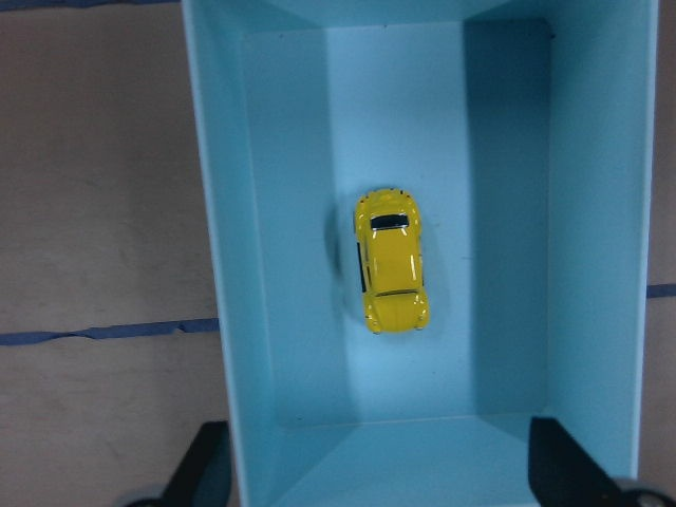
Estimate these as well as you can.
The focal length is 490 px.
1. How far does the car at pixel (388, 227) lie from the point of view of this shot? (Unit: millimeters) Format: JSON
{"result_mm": 330}
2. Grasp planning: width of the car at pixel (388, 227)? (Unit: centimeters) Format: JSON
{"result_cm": 4.4}
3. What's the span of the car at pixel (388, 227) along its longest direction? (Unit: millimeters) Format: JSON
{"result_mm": 103}
